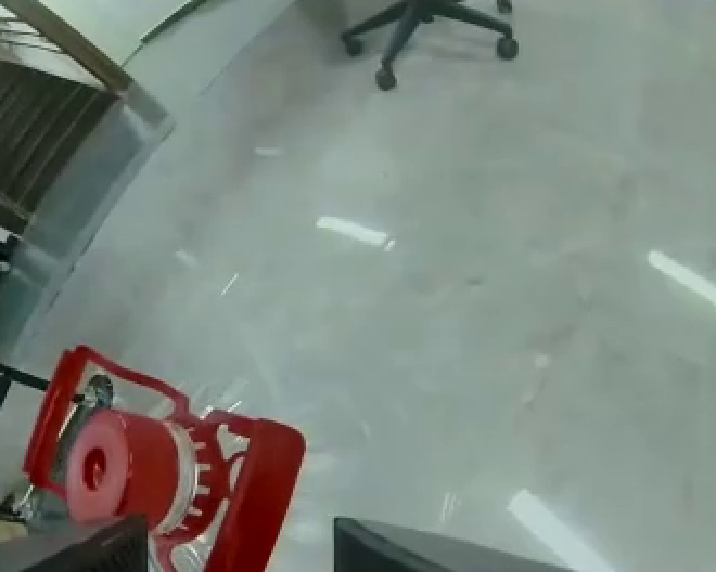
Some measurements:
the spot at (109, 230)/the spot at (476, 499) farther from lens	spot at (109, 230)
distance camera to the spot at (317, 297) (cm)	78.7
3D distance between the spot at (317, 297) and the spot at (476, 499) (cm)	53.0
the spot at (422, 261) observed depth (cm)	74.6
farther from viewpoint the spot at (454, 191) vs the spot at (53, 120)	spot at (53, 120)
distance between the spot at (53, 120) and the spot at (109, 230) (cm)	236.0
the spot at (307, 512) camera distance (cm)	55.8
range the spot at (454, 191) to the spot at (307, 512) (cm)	77.0
